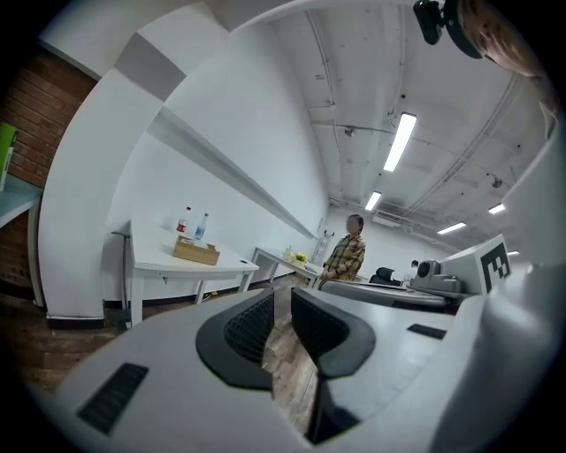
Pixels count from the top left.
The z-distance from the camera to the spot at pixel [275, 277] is 117.7 inches.
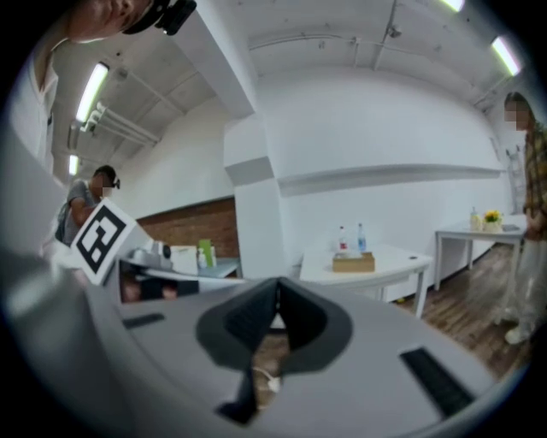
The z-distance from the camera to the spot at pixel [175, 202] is 56.1 inches.
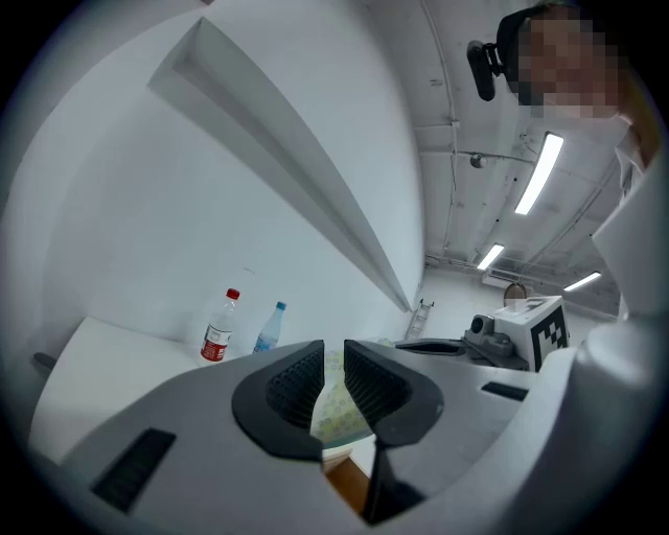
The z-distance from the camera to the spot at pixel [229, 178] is 14.5 inches.
